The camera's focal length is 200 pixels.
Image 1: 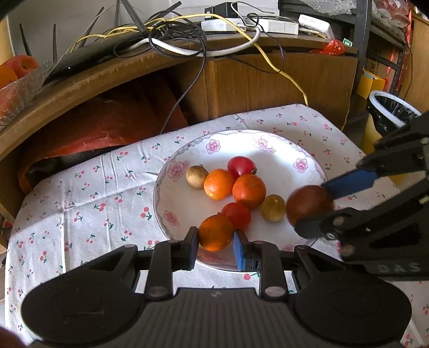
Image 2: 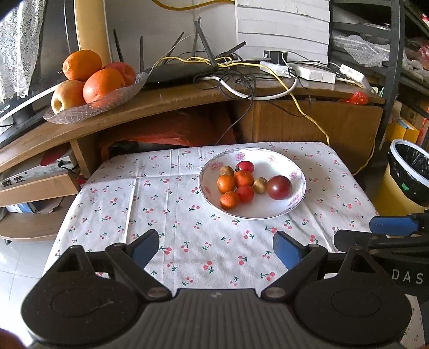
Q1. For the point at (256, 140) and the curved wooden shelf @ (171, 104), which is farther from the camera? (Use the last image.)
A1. point at (256, 140)

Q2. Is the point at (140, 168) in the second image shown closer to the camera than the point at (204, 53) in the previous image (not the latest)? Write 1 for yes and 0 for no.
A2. 0

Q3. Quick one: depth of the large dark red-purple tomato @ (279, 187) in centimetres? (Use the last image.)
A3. 30.1

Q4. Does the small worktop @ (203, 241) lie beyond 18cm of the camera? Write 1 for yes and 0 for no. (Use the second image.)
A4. 1

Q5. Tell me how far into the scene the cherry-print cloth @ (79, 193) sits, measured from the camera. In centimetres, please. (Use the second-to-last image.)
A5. 23.8

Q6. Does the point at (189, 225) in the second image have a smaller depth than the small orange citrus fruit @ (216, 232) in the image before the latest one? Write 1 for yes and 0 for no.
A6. 0

